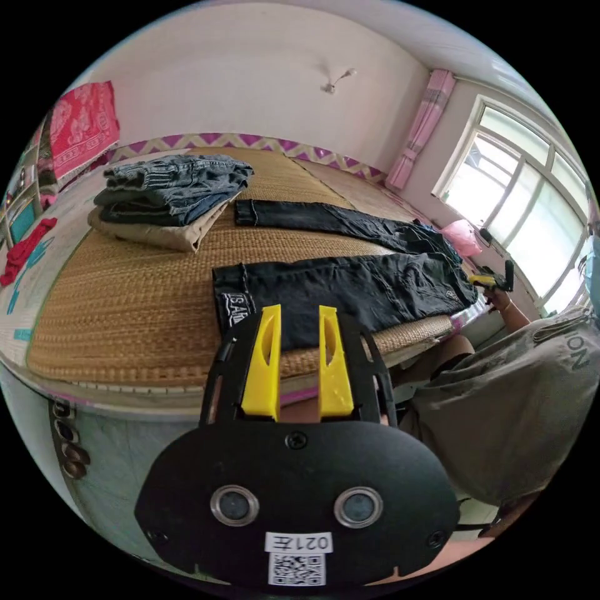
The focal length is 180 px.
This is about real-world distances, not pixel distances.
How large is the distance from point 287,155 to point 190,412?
2.030 metres

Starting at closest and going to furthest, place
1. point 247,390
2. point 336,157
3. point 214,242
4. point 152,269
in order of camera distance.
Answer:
point 247,390 → point 152,269 → point 214,242 → point 336,157

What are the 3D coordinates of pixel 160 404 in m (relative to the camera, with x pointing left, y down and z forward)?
(0.159, 0.112, 0.141)

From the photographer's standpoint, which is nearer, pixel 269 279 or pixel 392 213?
pixel 269 279

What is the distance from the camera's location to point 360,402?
62 mm

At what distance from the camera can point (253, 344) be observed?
0.290 ft

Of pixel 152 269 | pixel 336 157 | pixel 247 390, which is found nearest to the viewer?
pixel 247 390

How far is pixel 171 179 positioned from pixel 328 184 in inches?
34.97

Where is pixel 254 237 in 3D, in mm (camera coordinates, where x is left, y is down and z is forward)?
(96, -134, 335)

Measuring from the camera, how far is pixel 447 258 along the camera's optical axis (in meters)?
0.586

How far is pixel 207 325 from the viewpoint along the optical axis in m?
0.200

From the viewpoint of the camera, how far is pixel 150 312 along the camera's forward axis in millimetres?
184

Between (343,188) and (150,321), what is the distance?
1.113 m

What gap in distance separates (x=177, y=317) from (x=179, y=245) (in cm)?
14.3

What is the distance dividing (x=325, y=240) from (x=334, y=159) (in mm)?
1870

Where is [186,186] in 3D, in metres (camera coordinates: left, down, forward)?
(0.218, -0.222, 0.247)

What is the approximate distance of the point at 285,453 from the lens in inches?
1.65

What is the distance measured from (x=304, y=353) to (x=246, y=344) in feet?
0.427

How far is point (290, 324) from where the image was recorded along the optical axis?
0.226m

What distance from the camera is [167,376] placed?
5.75 inches

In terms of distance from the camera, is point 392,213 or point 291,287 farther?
point 392,213

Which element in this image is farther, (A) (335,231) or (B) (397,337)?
(A) (335,231)

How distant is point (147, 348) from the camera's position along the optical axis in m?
0.155
